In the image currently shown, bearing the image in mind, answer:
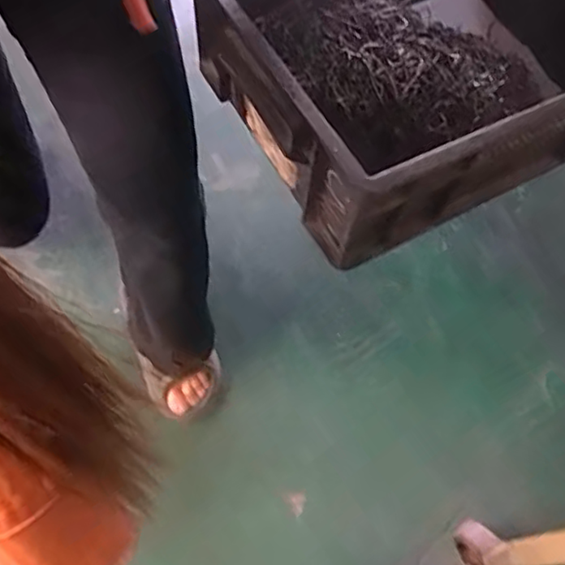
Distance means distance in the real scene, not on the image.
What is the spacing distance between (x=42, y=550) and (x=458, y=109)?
0.419 metres

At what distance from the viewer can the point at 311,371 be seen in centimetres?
102.5

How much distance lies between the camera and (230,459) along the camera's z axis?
3.309 ft

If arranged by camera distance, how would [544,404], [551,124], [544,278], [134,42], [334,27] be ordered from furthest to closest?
[544,278] → [544,404] → [134,42] → [334,27] → [551,124]

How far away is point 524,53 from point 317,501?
0.701 m

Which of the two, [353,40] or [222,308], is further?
[222,308]

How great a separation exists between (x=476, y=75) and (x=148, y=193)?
31.2 centimetres

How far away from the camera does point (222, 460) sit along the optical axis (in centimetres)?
101.0

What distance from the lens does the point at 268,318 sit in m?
1.048

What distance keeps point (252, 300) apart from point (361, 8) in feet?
2.063

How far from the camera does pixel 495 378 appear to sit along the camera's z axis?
1005 millimetres

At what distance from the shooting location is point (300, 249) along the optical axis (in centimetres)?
108.4

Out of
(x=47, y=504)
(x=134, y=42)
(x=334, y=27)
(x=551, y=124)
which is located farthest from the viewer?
(x=134, y=42)

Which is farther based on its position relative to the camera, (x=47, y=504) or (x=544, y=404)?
(x=544, y=404)

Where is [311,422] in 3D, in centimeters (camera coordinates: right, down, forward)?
(4.7, 22.3, 100.5)

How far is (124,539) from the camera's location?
1.370 feet

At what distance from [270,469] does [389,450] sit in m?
0.187

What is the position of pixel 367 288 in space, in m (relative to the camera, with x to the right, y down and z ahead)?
(0.143, 0.010, 1.040)

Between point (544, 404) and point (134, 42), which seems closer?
point (134, 42)

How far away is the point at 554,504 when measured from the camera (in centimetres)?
90.6

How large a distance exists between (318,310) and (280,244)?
0.451ft

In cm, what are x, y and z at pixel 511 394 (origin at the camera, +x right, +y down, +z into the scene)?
(37.3, 18.2, 99.4)

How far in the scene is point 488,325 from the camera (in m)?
1.044
